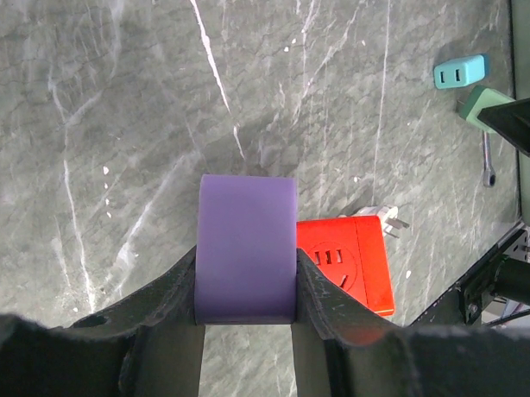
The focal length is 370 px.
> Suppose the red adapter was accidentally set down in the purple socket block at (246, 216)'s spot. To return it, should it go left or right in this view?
right
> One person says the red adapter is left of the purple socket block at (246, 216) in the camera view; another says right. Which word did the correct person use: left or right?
right
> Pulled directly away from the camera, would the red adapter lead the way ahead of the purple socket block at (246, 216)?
yes
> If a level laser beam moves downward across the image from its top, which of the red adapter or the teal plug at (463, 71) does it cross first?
the teal plug
